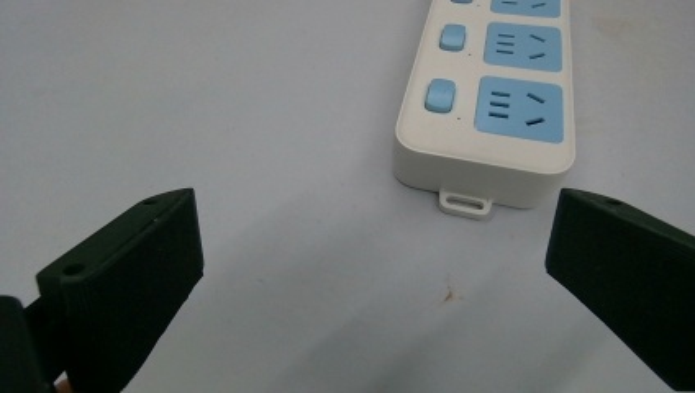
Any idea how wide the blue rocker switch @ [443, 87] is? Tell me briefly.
Around 11 mm across.

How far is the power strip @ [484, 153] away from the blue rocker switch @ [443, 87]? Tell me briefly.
About 37 mm apart.

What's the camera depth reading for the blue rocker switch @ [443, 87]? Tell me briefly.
Maybe 156 mm.

